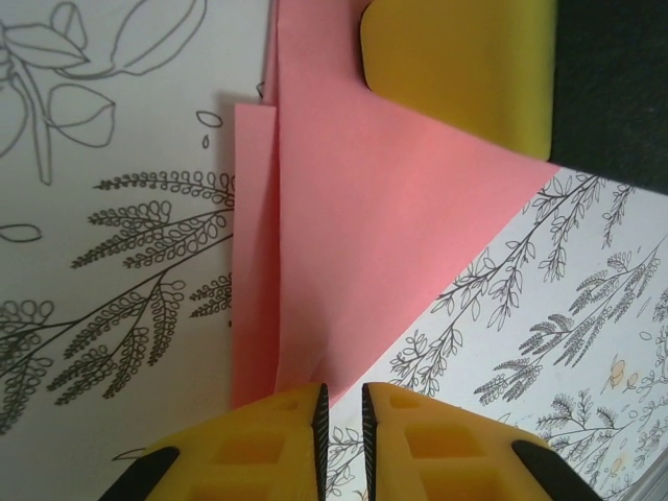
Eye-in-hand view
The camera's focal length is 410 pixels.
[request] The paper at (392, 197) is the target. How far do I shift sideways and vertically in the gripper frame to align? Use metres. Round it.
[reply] The gripper should go 0.01 metres to the right and 0.04 metres up.
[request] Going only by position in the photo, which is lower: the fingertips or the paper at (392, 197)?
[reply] In the photo, the fingertips appear lower than the paper at (392, 197).
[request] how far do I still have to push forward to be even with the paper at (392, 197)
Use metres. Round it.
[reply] 0.02 metres.
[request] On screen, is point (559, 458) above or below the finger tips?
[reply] Point (559, 458) appears below the finger tips in the image.
